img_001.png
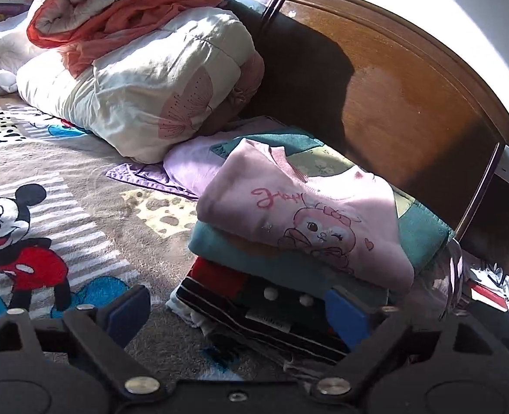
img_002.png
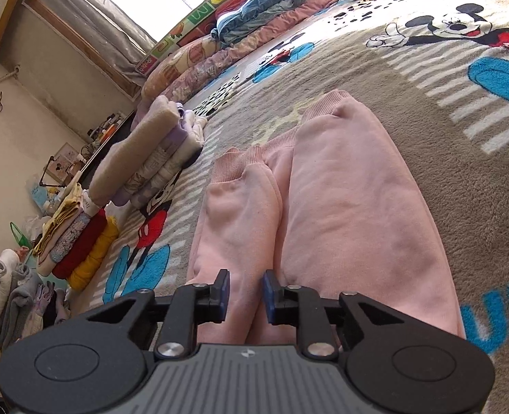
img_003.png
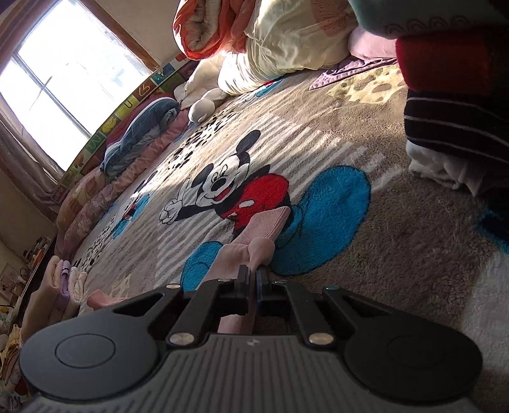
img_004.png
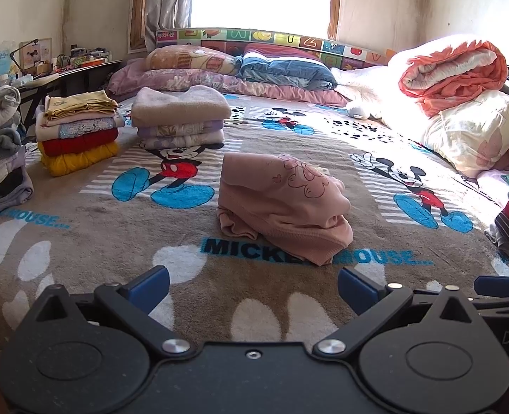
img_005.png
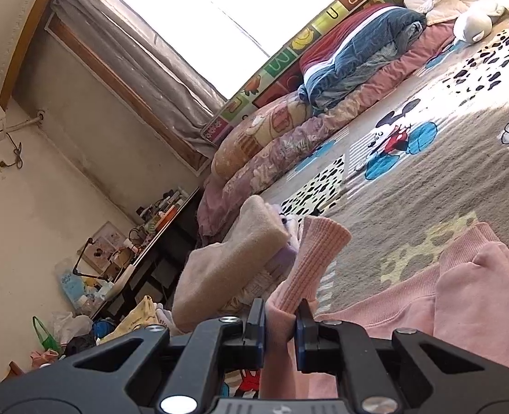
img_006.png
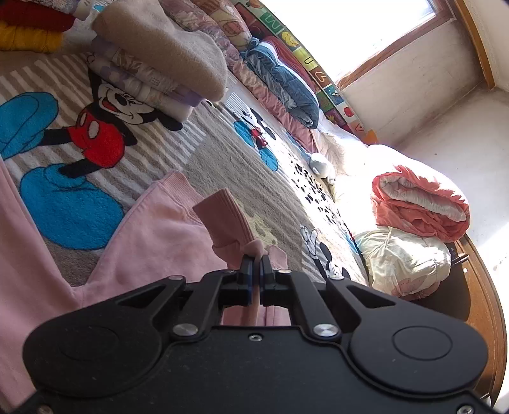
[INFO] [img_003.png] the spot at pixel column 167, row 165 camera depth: 751 millimeters
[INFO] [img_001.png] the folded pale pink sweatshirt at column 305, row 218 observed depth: 270 millimeters
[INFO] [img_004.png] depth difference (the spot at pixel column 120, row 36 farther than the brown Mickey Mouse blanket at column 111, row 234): 1194 millimeters
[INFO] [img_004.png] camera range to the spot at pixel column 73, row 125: 452 millimeters
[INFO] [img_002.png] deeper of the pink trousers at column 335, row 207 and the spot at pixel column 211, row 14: the spot at pixel column 211, row 14
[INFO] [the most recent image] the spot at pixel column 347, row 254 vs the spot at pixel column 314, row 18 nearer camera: the spot at pixel column 347, row 254
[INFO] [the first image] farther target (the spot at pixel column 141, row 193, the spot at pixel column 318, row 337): the spot at pixel column 141, row 193
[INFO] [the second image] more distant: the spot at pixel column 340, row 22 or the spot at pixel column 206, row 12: the spot at pixel column 206, row 12
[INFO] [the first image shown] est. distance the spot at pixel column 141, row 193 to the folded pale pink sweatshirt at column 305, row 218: 364 millimeters
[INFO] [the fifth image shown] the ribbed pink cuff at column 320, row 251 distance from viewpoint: 124 millimeters
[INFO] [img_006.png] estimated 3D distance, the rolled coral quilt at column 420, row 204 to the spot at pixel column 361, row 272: 410 millimeters
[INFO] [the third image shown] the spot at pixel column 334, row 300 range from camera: 73 millimeters
